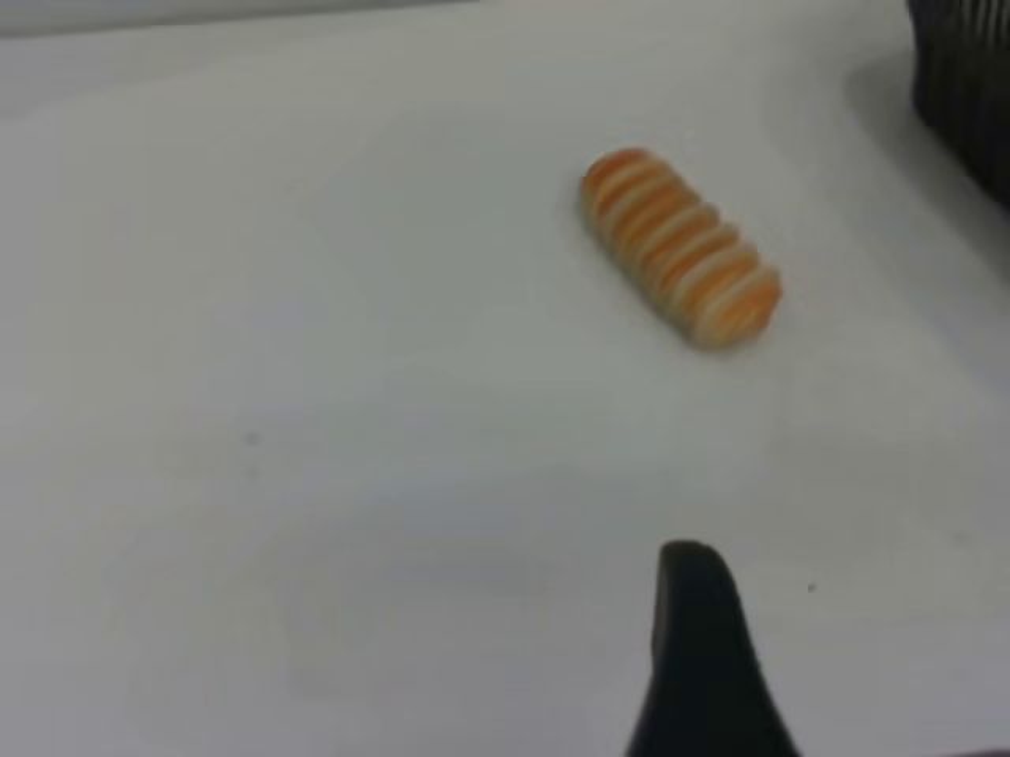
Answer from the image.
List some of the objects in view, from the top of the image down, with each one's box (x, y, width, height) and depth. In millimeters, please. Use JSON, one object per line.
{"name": "black basket", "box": [909, 0, 101, 208], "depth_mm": 581}
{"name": "orange striped bread", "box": [581, 148, 200, 201], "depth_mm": 522}

